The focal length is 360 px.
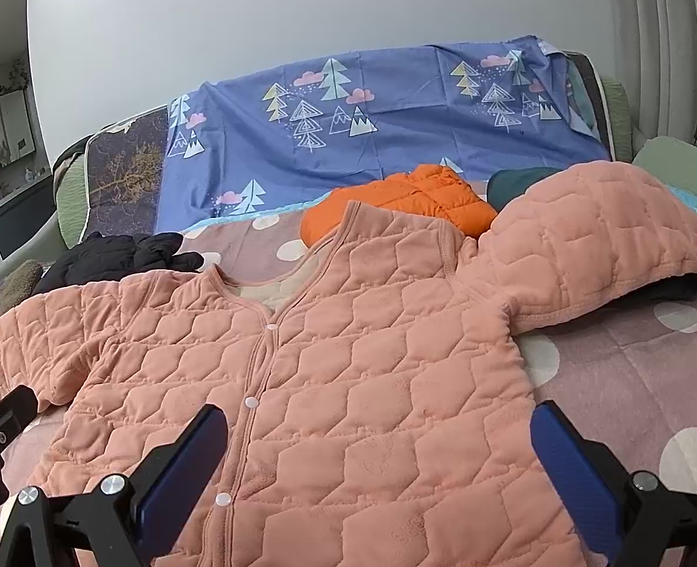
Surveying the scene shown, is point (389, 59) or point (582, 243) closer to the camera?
point (582, 243)

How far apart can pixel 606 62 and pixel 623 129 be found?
1.161 feet

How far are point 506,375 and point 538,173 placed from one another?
31.8 centimetres

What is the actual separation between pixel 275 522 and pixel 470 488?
12.2cm

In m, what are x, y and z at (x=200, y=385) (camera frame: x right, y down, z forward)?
(-0.141, 0.094, 0.311)

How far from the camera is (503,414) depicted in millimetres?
209

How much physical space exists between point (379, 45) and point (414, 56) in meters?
0.149

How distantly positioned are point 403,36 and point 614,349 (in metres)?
1.177

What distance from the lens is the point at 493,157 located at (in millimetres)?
963

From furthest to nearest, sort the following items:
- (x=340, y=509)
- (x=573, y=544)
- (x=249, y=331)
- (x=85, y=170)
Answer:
(x=85, y=170), (x=249, y=331), (x=340, y=509), (x=573, y=544)

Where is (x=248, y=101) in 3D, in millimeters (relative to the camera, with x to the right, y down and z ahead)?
(-341, -599, 1063)

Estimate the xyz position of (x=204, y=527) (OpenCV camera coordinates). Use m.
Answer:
(-0.099, 0.157, 0.185)

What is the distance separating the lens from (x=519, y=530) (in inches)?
5.86

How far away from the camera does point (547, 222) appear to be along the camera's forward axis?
11.36 inches

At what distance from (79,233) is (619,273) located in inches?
68.38

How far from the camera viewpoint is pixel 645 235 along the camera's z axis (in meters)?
0.244

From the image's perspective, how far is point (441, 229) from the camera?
376mm

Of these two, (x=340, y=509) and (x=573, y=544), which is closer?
(x=573, y=544)

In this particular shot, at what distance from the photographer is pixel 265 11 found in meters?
1.012

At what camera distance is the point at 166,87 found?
1.137m

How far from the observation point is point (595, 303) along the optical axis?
25.4 centimetres

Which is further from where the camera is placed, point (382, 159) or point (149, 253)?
point (382, 159)

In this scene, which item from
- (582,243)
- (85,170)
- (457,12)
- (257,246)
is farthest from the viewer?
(85,170)
